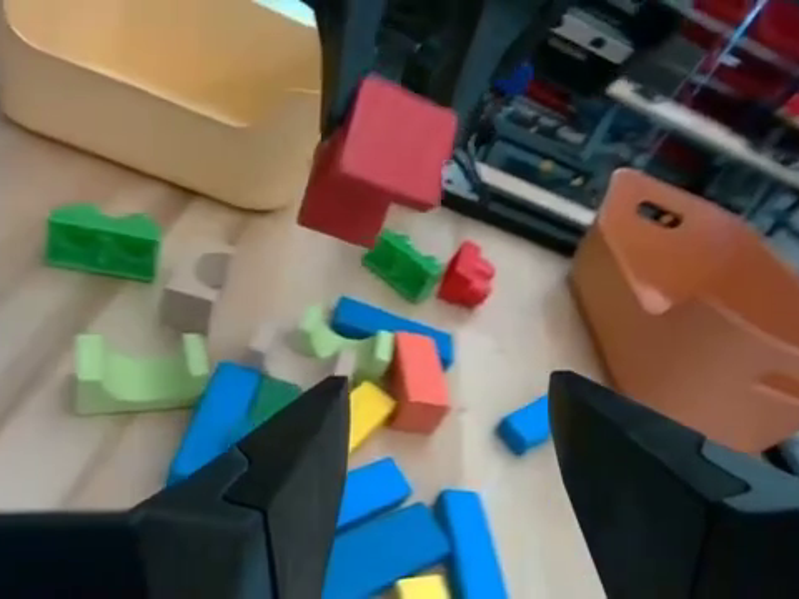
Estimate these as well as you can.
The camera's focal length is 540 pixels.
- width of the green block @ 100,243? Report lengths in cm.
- 3.6cm.
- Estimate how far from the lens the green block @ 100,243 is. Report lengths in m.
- 0.327m.
